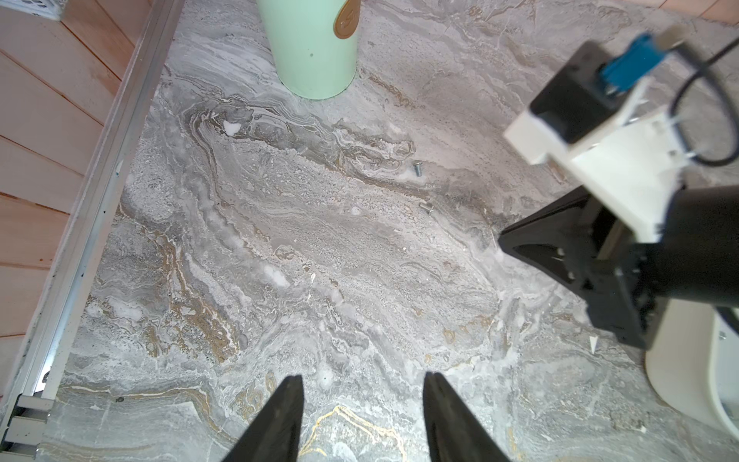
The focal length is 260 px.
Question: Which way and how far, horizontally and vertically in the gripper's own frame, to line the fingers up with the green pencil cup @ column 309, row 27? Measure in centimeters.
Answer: 5.0 to the left, 14.2 up

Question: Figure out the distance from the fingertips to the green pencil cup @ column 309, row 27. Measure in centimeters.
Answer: 28.1

